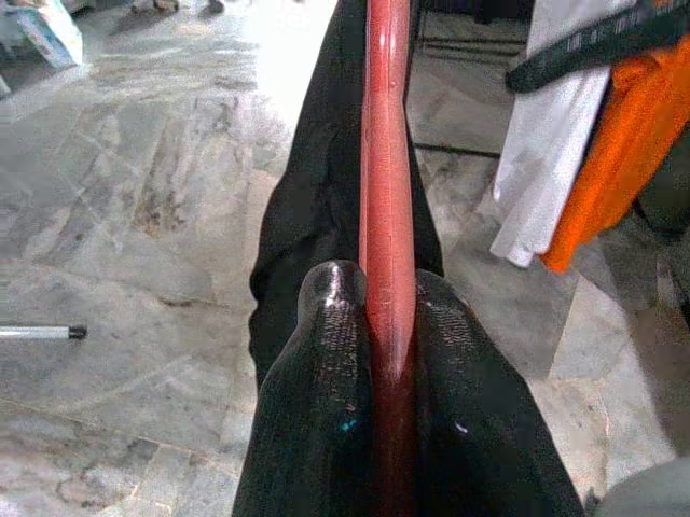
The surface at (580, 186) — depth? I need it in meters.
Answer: 0.835 m.
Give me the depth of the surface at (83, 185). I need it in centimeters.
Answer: 122.0 cm.
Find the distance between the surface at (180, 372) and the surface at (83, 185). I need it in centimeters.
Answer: 68.7 cm.
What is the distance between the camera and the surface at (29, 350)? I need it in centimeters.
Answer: 89.3 cm.
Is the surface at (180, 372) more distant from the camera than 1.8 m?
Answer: No.
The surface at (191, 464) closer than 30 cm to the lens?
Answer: No.
